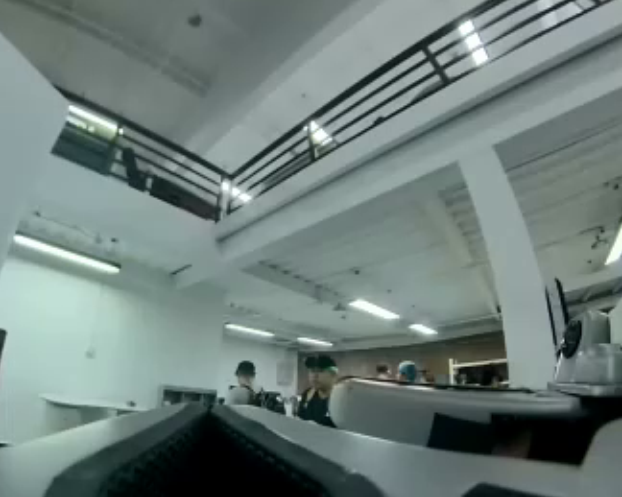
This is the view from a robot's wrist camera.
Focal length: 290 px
* **point (118, 91) depth (from camera):** 3.77 m
* **camera range to point (302, 451):** 0.07 m
* **camera-to-point (108, 16) distance:** 2.75 m
* **distant one of point (363, 123), point (306, 173):** point (363, 123)
